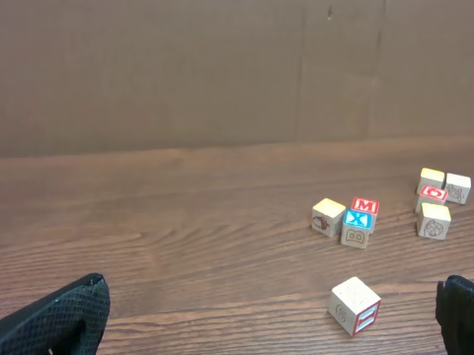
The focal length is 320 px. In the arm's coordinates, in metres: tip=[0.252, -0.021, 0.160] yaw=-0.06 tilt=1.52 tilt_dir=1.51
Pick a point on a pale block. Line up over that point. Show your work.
Pale block: pixel (354, 300)
Where the gripper would land: below the picture
Error right in the picture ≈ 0.074 m
Error up in the picture ≈ 0.119 m
Picture right, in the arm's axes = (cos(yaw), sin(yaw)) = (cos(-0.06), sin(-0.06)) = (0.998, -0.060)
Picture up, in the arm's axes = (-sin(yaw), cos(yaw)) = (0.060, 0.998)
Move = error right * picture right + error up * picture up = 0.074 * (0.998, -0.060) + 0.119 * (0.060, 0.998) = (0.081, 0.114) m
New position = tip + move = (0.252, -0.021) + (0.081, 0.114) = (0.333, 0.093) m
Distance to move = sqrt(0.081^2 + 0.114^2) = 0.140 m
Lined up already (within 0.02 m)? 0.140 >= 0.02, so no
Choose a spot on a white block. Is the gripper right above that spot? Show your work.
White block: pixel (457, 181)
Where the gripper would land: below the picture
Error right in the picture ≈ 0.263 m
Error up in the picture ≈ 0.321 m
Picture right, in the arm's axes = (cos(yaw), sin(yaw)) = (cos(-0.06), sin(-0.06)) = (0.998, -0.060)
Picture up, in the arm's axes = (-sin(yaw), cos(yaw)) = (0.060, 0.998)
Move = error right * picture right + error up * picture up = 0.263 * (0.998, -0.060) + 0.321 * (0.060, 0.998) = (0.282, 0.305) m
New position = tip + move = (0.252, -0.021) + (0.282, 0.305) = (0.534, 0.284) m
Distance to move = sqrt(0.282^2 + 0.305^2) = 0.415 m
Lined up (within 0.02 m)? 0.415 >= 0.02, so no
